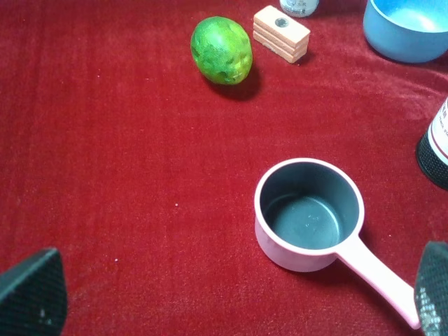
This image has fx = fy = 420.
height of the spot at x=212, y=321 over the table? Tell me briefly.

The spot at x=212, y=321 is 0.0 inches above the table.

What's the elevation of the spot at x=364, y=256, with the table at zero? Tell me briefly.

Relative to the table, the height of the spot at x=364, y=256 is 2.2 inches.

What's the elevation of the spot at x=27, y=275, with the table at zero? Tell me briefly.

Measured up from the table, the spot at x=27, y=275 is at 10.5 inches.

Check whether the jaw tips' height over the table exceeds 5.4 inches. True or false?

true

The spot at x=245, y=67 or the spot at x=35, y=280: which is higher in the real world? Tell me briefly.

Of the spot at x=245, y=67 and the spot at x=35, y=280, the spot at x=35, y=280 is higher.

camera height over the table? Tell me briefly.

The lens's height over the table is 14.0 inches.

